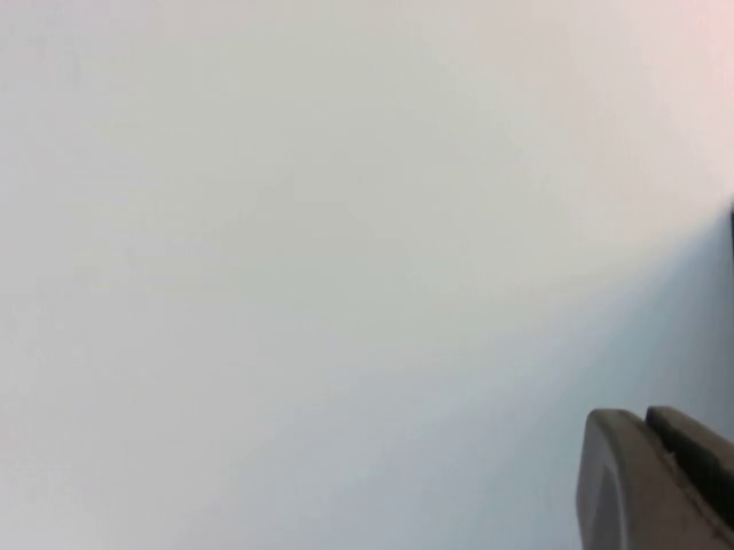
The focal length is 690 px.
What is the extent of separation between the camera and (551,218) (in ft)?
1.961

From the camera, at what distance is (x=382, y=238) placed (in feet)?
1.939

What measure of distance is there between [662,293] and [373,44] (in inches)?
12.90

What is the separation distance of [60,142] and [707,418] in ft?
1.976

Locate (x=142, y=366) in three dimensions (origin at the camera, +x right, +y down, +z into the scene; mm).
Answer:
(-189, 71, 598)

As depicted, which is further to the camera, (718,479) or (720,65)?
(720,65)

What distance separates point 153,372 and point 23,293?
0.409 ft

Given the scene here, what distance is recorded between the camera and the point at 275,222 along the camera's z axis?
58.7cm

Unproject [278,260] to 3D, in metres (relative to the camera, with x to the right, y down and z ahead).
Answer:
(-0.072, -0.020, 0.591)

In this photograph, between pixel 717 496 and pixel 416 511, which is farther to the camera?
pixel 416 511

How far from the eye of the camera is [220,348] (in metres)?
0.599

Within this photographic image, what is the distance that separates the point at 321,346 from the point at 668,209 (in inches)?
12.61

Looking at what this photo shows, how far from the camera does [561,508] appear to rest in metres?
0.631

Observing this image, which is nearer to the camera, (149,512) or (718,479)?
(718,479)

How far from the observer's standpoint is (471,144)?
0.583 metres

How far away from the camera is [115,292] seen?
0.588 metres

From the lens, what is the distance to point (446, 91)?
1.889 feet

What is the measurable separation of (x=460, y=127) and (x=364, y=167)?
87 millimetres

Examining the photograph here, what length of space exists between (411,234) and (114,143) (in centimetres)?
25.6

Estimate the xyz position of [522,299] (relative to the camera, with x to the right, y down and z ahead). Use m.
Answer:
(0.140, 0.014, 0.606)

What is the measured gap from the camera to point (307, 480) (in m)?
0.619
